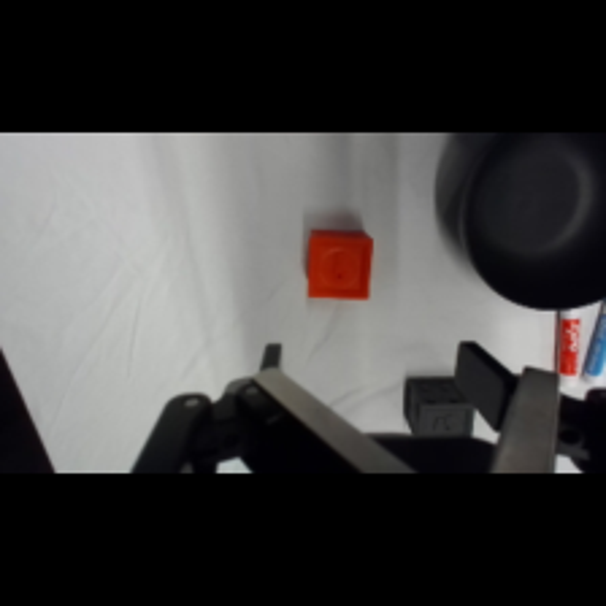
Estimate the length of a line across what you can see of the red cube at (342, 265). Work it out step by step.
True size: about 5.6 cm
Edges: (307, 265), (369, 265)
Apparent size = 369 - 307 = 62 px
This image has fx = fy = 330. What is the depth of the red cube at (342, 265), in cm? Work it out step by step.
Distance = focal length * true size / apparent size = 330 * 5.6 / 62 = 29.8 cm
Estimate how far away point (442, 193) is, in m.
0.316
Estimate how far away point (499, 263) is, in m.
0.323
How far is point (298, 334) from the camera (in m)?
0.366
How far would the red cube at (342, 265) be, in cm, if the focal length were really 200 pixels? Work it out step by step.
Distance = focal length * true size / apparent size = 200 * 5.6 / 62 = 18.1 cm
